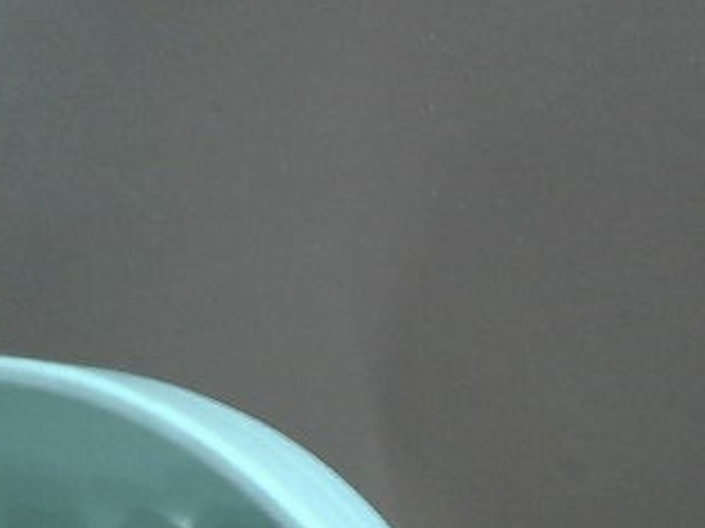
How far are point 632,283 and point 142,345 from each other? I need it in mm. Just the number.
123
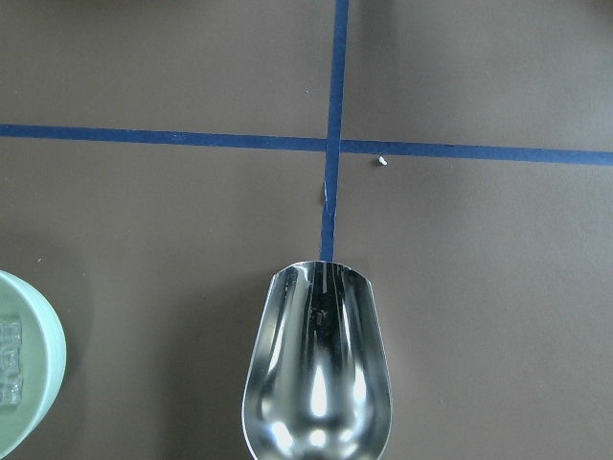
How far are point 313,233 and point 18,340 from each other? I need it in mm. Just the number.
239
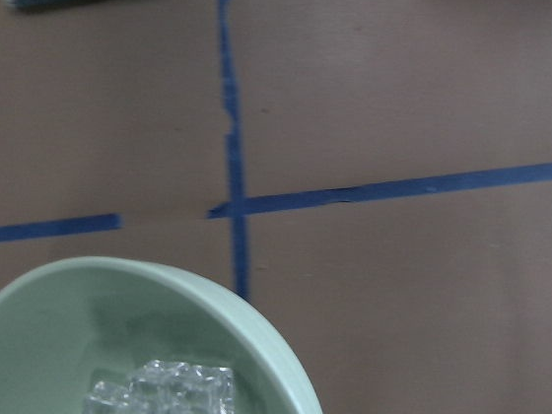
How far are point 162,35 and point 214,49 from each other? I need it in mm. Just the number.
35
